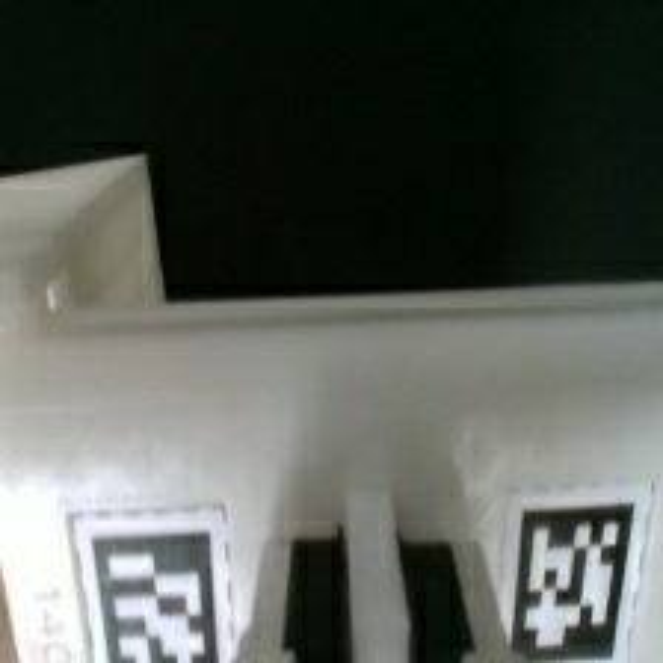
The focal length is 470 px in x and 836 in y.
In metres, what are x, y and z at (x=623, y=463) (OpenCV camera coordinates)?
(0.048, 0.013, 0.078)

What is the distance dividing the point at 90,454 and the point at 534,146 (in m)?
0.12

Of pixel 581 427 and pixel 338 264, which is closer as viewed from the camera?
pixel 581 427

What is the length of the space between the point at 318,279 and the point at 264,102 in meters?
0.03

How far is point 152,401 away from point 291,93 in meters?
0.07

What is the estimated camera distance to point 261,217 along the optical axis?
0.13 m

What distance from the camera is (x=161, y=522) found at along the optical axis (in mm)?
77

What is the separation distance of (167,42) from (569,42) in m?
0.10

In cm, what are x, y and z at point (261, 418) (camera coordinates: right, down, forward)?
(-1.2, 0.8, 7.4)

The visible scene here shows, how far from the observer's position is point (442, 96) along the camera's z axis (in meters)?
0.13

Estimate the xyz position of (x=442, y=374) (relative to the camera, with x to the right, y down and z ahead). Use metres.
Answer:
(0.017, 0.004, 0.073)

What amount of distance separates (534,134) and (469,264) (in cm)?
2.6

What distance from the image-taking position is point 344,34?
122 millimetres

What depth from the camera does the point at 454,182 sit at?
131mm

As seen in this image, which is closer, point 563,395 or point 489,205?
point 563,395

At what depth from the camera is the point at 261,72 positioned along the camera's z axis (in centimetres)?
12.3

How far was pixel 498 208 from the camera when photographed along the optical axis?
133mm

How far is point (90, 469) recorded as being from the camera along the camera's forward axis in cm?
7.4

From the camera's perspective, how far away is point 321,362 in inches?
2.83
